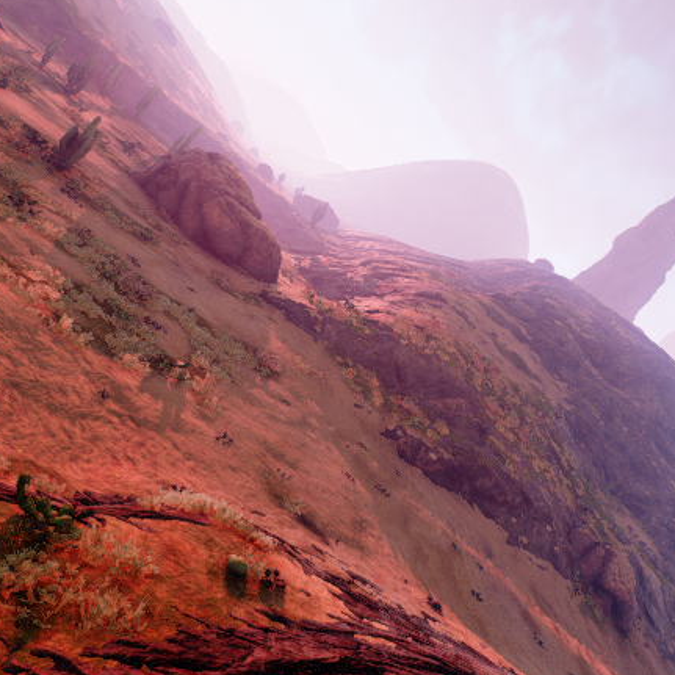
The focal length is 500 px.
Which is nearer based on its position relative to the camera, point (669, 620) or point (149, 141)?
point (669, 620)

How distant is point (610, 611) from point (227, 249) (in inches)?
1206

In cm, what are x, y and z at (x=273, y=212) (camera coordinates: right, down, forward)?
(-915, -1824, 7206)

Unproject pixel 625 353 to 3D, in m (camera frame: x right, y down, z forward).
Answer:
(36.38, 1.88, 62.01)

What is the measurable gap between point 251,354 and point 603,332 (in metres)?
57.8

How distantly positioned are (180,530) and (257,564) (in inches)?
42.3

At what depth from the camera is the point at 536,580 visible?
25509 millimetres

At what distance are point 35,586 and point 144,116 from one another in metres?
72.9

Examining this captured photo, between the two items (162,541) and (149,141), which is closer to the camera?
(162,541)

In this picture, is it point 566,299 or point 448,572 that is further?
point 566,299

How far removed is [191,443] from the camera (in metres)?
13.0

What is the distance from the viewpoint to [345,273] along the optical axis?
183 feet

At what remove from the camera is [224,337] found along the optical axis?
20.8 m

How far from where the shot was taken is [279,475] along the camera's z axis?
49.2 ft

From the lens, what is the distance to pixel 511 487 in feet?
94.1

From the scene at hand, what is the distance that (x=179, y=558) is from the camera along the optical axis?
5.86 meters

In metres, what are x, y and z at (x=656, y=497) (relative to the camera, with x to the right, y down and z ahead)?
(29.77, 14.76, 46.25)

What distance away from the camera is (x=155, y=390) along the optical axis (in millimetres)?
13744

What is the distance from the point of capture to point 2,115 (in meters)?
22.6

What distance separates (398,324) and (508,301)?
3123 centimetres

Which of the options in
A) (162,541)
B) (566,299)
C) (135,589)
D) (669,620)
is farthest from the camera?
(566,299)

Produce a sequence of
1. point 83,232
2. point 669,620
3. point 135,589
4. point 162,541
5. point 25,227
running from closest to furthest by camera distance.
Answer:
1. point 135,589
2. point 162,541
3. point 25,227
4. point 83,232
5. point 669,620

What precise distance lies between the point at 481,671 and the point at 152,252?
2109 cm
